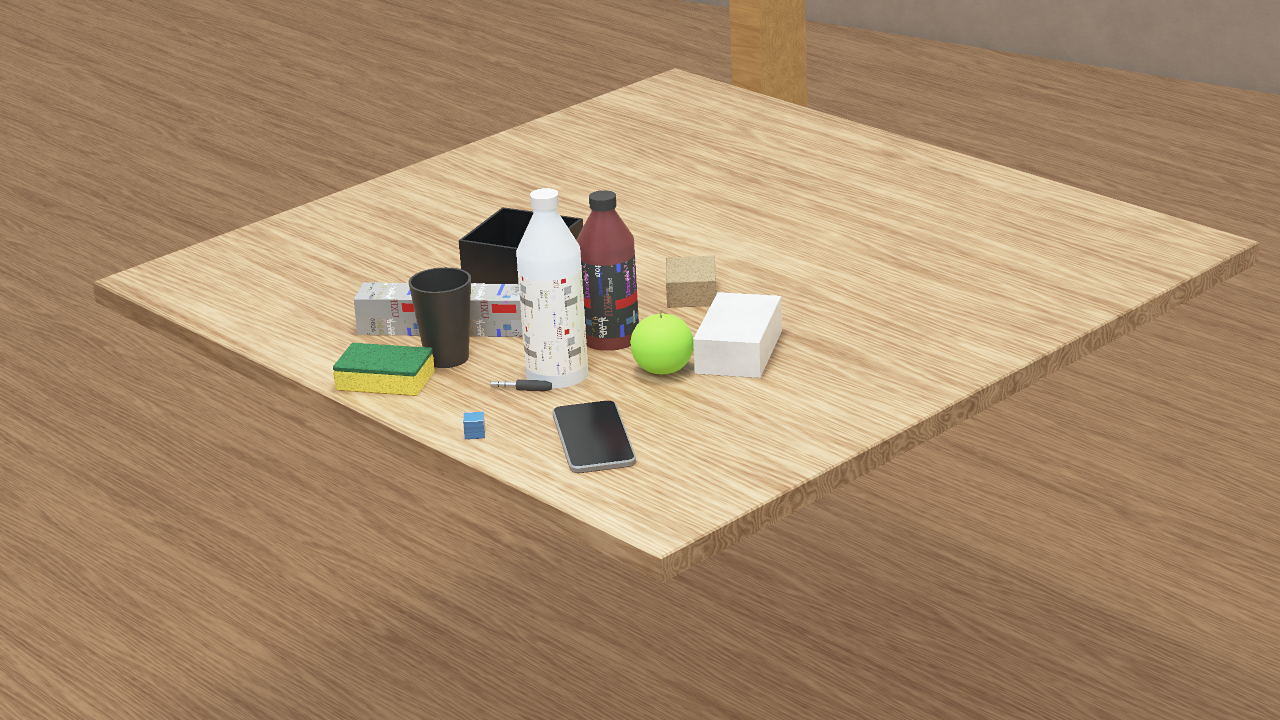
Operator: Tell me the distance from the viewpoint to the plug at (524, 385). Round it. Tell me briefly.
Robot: Close to 2.7 metres.
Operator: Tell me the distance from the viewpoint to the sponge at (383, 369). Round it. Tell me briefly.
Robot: Close to 2.7 metres.
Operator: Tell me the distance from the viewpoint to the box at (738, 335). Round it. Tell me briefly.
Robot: Close to 2.7 metres.
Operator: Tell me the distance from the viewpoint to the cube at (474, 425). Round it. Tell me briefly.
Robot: Close to 2.6 metres.
